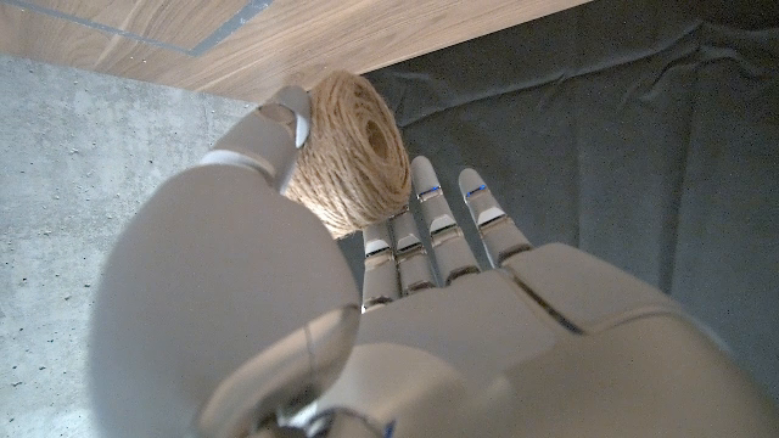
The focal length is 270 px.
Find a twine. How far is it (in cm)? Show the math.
Pixel: (349, 183)
Opposite edges: (305, 146), (409, 173)
Size in the image = sqrt((409 - 305)**2 + (173 - 146)**2) = 107 px
True size ~ 4.8 cm
Depth = focal length * true size / size in the image = 270 * 4.8 / 107 = 12.1 cm
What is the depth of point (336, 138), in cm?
11.1
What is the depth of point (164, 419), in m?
0.034
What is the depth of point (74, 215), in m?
0.503
